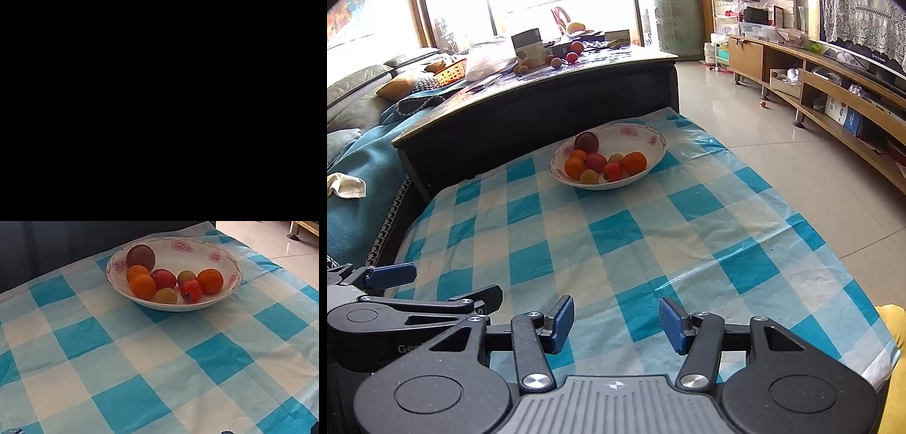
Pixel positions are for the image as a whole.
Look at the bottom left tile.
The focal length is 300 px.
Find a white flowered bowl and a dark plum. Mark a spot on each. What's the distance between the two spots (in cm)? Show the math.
White flowered bowl: at (223, 255), depth ≈ 39.4 cm
Dark plum: at (140, 256), depth ≈ 39.2 cm
Offset across the image ≈ 12.1 cm
Depth offset = 39.4 - 39.2 = 0.2 cm
Straight-line distance = √(offset across the image² + depth offset²) = √(12.1² + 0.2²) = 12.1 cm
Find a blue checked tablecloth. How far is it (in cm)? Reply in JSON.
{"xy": [119, 365], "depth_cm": 31.4}
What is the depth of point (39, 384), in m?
0.30
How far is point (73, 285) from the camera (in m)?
0.42
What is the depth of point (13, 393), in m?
0.30
